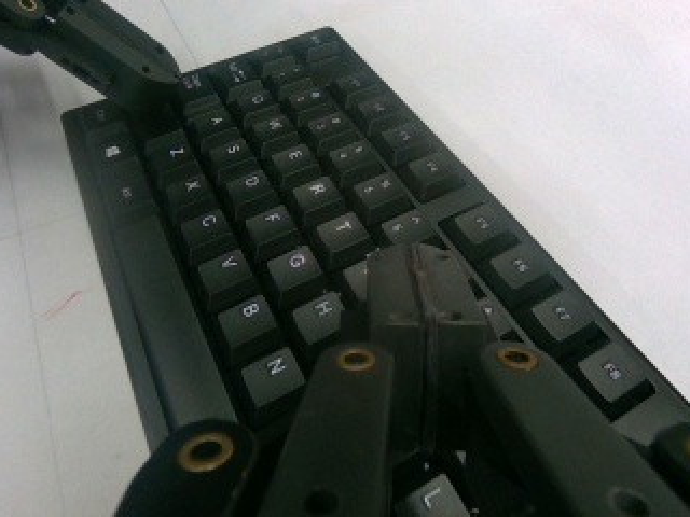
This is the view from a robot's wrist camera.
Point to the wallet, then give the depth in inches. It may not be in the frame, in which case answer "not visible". not visible
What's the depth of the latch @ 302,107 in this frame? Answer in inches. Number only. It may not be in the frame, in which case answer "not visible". not visible
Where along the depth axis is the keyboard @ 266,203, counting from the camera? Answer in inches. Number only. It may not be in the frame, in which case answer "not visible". 6.4
